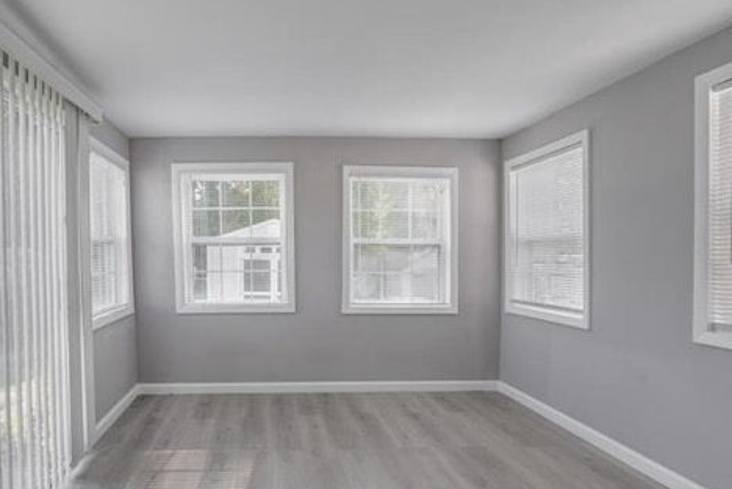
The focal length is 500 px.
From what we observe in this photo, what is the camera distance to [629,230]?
10.8 ft

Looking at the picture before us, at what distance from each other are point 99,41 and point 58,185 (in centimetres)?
88

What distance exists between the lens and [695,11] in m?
2.39

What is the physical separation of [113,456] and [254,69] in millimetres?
2663

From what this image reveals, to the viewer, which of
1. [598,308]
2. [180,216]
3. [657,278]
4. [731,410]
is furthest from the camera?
[180,216]

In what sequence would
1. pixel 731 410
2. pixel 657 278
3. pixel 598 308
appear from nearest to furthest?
pixel 731 410, pixel 657 278, pixel 598 308

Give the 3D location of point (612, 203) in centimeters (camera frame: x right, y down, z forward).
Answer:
(166, -28, 346)

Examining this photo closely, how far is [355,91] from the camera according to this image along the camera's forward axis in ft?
11.3

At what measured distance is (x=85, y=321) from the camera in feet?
10.3

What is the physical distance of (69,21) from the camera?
226cm

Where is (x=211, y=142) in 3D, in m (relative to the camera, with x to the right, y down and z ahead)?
(-1.47, -0.97, 4.67)

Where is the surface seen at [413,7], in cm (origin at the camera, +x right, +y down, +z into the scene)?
(21, -107, 225)

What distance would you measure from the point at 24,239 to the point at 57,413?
42.0 inches

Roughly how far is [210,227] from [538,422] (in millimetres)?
3358

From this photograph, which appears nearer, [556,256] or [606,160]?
[606,160]

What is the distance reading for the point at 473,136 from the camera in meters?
4.91

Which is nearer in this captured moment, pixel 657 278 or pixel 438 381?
pixel 657 278

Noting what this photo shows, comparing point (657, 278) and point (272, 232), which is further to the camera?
point (272, 232)

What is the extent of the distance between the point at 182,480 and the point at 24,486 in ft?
2.70

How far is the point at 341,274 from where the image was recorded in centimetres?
482

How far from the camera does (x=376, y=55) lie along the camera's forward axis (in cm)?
280

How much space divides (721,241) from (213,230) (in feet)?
12.8

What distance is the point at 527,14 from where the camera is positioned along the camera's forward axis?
2363 millimetres
